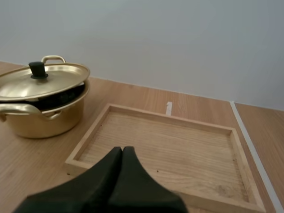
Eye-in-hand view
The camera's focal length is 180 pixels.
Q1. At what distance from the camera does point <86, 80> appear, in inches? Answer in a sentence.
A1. From where the picture was taken, point <86, 80> is about 13.2 inches away.

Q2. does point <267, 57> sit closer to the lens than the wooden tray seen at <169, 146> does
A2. No

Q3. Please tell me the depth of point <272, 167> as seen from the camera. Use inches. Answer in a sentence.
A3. The range from the camera to point <272, 167> is 11.4 inches.

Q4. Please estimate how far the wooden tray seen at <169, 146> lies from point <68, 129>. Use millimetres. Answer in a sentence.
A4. The vector from the wooden tray seen at <169, 146> to point <68, 129> has a length of 184 millimetres.

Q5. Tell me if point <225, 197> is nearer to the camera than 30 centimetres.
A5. Yes

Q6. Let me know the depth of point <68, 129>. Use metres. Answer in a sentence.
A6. From the viewpoint of this photo, point <68, 129> is 0.317 metres away.

